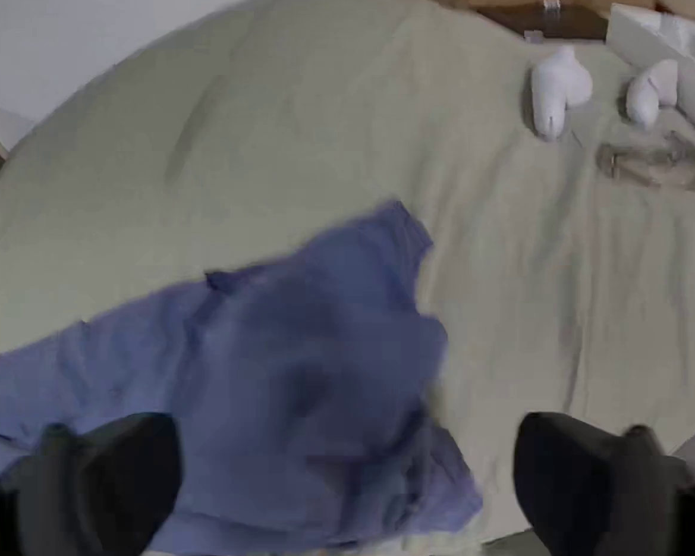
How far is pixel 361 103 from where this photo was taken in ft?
1.01

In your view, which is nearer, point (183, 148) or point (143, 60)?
point (183, 148)

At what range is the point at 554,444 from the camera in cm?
7.0

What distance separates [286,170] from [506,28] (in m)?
0.39

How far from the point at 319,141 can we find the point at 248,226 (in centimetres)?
10.5

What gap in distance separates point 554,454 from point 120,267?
0.34m

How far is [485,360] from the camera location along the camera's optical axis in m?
0.17

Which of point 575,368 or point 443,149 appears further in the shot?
point 443,149

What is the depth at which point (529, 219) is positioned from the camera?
21.1cm

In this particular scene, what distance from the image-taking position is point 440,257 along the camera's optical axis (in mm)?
211

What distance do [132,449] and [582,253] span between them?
0.25 meters

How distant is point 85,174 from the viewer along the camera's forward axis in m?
0.39

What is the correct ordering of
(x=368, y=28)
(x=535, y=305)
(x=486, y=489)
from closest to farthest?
(x=486, y=489)
(x=535, y=305)
(x=368, y=28)

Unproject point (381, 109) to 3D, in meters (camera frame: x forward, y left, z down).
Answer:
(0.298, -0.034, -0.162)

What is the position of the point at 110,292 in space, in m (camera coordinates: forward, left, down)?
(0.258, 0.214, 0.015)

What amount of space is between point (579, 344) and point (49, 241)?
567 millimetres

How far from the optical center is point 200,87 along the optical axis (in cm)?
42.1

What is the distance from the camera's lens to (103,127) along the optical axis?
1.537 feet

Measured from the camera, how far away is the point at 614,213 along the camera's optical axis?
196mm

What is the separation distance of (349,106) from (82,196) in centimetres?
37.5

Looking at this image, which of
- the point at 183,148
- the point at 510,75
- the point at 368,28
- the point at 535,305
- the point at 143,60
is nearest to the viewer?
the point at 535,305

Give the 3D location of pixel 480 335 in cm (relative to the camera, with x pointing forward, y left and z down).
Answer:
(18.2, -7.6, 3.3)

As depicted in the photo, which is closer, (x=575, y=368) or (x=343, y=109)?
(x=575, y=368)
